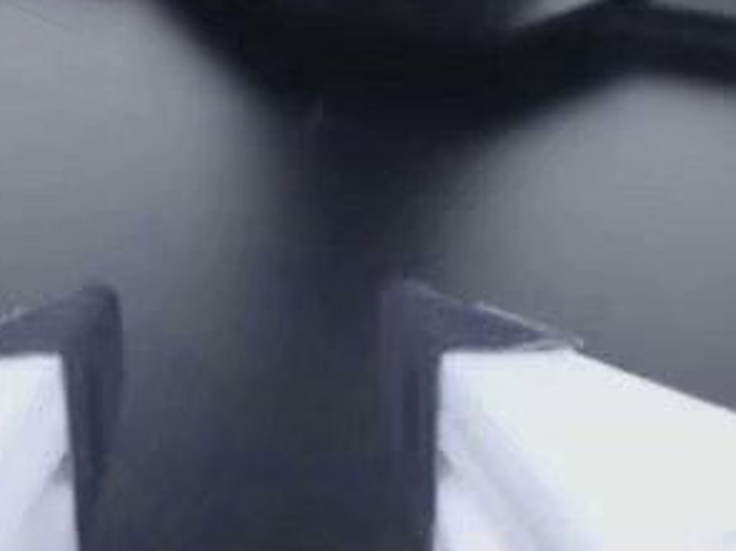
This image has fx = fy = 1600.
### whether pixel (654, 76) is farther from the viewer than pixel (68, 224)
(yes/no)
yes

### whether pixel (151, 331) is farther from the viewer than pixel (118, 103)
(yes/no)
no

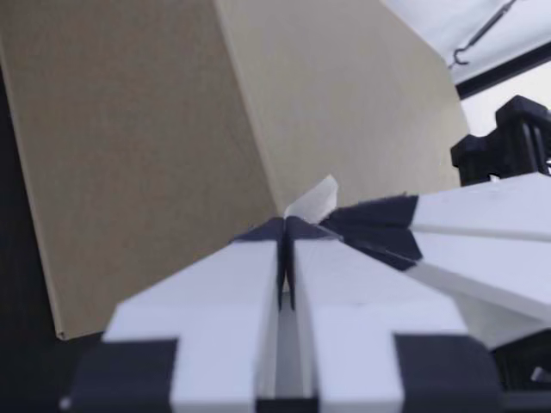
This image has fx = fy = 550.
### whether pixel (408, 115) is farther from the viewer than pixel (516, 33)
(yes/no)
no

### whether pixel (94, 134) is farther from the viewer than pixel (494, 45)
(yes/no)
no

